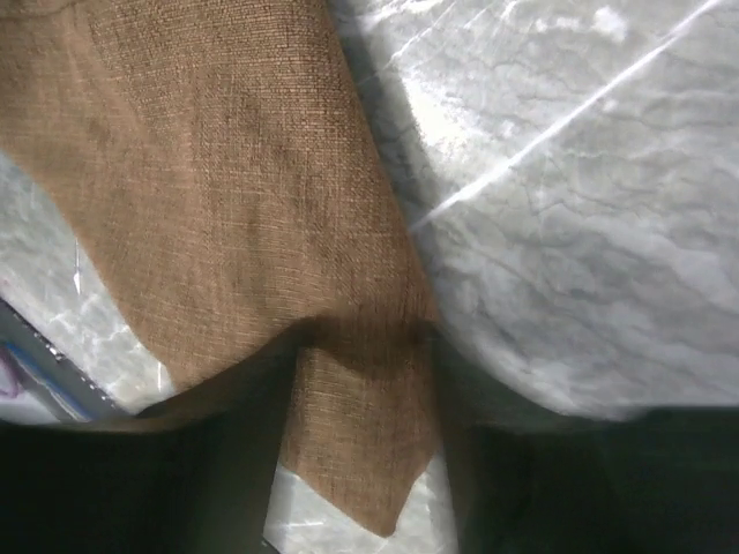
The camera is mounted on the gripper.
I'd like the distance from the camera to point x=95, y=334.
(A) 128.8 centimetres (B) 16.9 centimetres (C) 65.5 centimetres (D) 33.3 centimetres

(D)

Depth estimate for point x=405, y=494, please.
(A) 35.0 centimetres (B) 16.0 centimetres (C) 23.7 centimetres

(B)

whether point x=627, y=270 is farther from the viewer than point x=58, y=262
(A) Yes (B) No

(B)

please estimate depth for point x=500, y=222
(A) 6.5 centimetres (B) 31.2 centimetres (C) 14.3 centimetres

(C)

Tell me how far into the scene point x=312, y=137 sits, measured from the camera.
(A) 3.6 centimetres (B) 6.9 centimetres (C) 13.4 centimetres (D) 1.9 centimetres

(C)

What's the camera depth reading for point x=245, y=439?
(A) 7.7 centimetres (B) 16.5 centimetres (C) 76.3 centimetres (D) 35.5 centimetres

(A)

